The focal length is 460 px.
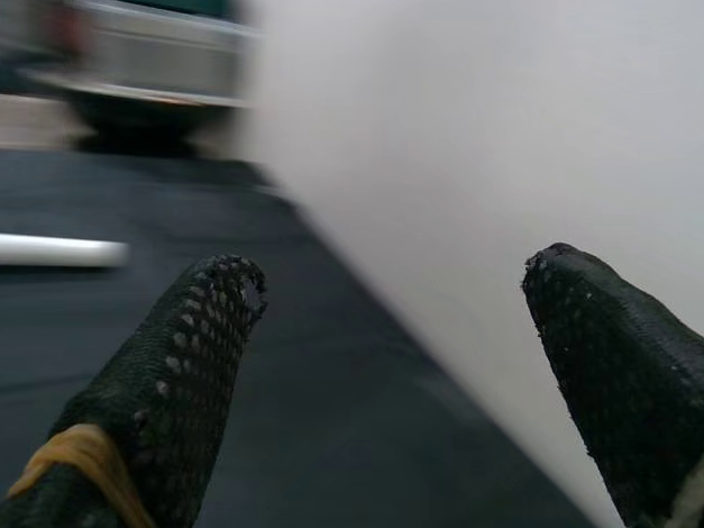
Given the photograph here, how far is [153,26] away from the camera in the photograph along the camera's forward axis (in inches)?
32.28

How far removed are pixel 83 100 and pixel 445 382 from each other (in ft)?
2.806

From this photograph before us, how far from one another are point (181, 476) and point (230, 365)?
23 mm

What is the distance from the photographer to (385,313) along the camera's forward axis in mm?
515

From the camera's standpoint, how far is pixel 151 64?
84.9 centimetres

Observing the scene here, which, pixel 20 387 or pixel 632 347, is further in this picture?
pixel 20 387

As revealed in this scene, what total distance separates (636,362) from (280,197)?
0.740m

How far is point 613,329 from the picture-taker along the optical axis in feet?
0.232

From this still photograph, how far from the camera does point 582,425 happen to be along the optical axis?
8.0 centimetres

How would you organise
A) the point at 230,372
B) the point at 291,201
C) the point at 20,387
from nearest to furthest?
1. the point at 230,372
2. the point at 20,387
3. the point at 291,201

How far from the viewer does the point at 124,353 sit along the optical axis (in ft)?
0.218

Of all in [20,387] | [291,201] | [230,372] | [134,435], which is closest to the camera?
[134,435]

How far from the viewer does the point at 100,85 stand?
830 millimetres

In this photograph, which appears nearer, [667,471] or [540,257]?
[667,471]

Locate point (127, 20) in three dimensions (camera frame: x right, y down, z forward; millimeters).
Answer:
(-399, -432, 801)

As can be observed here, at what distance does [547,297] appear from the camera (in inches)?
3.57

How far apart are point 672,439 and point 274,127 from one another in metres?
0.831

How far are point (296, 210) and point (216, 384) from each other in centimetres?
68.3

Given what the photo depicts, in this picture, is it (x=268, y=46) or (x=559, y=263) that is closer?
(x=559, y=263)

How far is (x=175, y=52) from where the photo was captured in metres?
0.858

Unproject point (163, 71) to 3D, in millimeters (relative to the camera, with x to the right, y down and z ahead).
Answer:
(-360, -368, 862)

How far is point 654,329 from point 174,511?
7.3cm

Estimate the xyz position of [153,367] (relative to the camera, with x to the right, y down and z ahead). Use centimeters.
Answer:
(-2.7, 1.4, 6.3)
